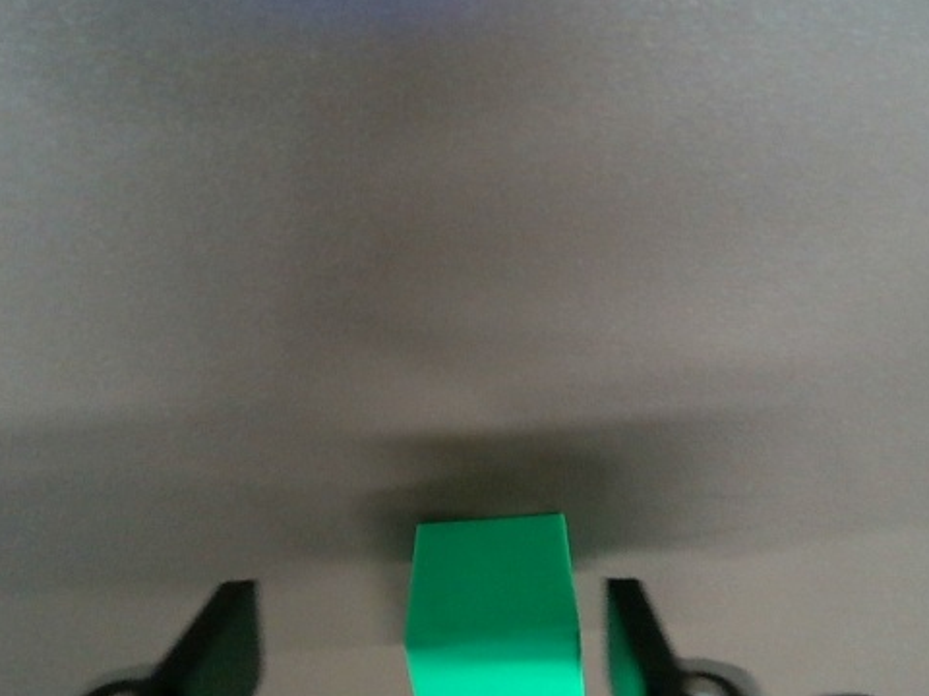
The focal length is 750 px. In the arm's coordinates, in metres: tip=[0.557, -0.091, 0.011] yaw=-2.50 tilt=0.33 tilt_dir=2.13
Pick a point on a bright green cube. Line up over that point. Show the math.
Bright green cube: pixel (496, 667)
Where the gripper would land: (431, 604)
Error right in the image ≈ 0.014 m
Error up in the image ≈ 0.006 m, ignoring height (the point only appears below the landing spot because of the viewpoint)
Image right, in the arm's axes = (cos(yaw), sin(yaw)) = (cos(-2.50), sin(-2.50)) = (-0.801, -0.598)
Image up, in the arm's axes = (-sin(yaw), cos(yaw)) = (0.598, -0.801)
Move = error right × image right + error up × image up = 0.014 × (-0.801, -0.598) + 0.006 × (0.598, -0.801) = (-0.008, -0.013) m
Target = tip + move = (0.557, -0.091) + (-0.008, -0.013) = (0.549, -0.104) m
Length of the move = √((-0.008)² + (-0.013)²) = 0.015 m
Lined up already (within 0.02 m)? 0.015 < 0.02, so yes
